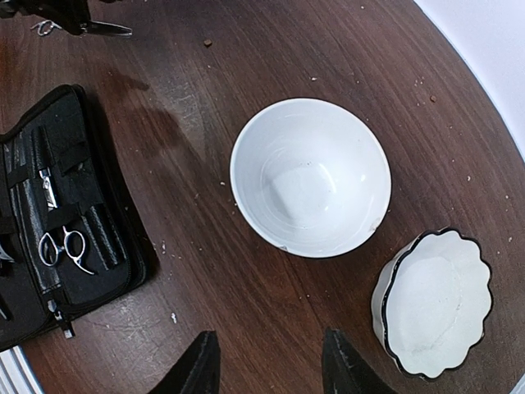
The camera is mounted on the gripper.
1. Should someone push the scissors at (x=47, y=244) leftward, as the camera sees it, to bring it within the gripper's reach?
no
2. A puck slides from the scissors horizontally toward the left border of the image. Will it go over the image's central vertical line?
no
